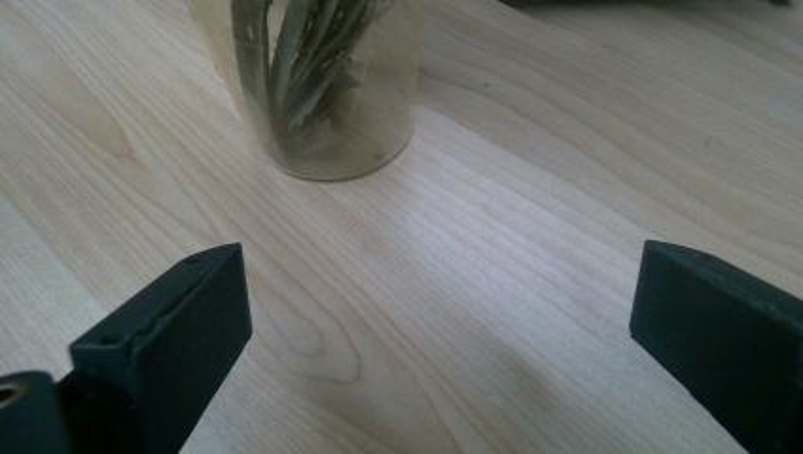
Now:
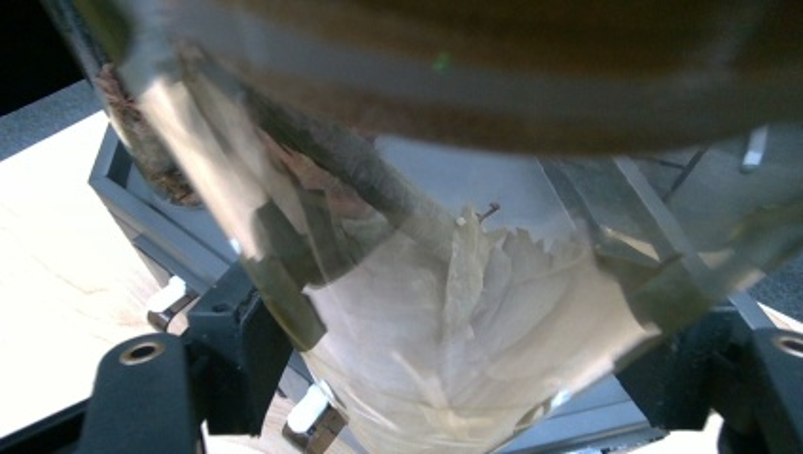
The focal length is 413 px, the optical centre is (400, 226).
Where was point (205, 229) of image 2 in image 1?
out of view
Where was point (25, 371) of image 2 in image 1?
out of view
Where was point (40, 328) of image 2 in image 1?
out of view
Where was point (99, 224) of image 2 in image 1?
out of view
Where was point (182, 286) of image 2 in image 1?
out of view
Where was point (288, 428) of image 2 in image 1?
out of view
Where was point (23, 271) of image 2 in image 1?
out of view
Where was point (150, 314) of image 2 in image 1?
out of view
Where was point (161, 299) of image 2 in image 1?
out of view
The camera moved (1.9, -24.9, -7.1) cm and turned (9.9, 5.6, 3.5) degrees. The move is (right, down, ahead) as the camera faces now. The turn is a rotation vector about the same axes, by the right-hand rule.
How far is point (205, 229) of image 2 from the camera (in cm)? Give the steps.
Match in image 1: out of view, so can't triangulate
Depth ≈ 25.0 cm
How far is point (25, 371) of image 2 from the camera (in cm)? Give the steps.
Match in image 1: out of view, so can't triangulate
Depth ≈ 31.2 cm
